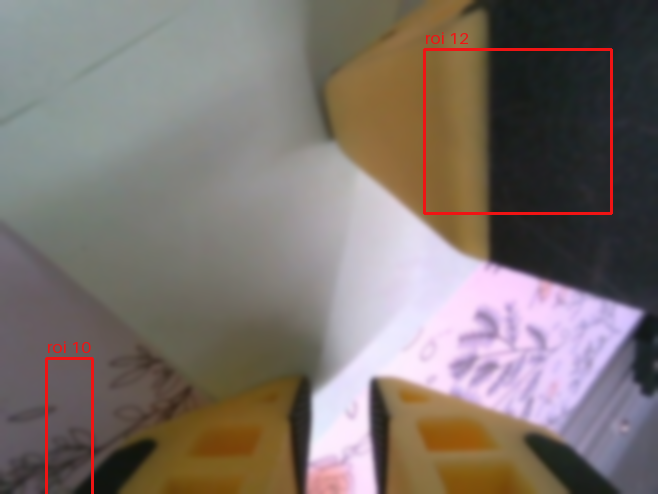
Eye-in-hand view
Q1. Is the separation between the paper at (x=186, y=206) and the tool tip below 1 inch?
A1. No.

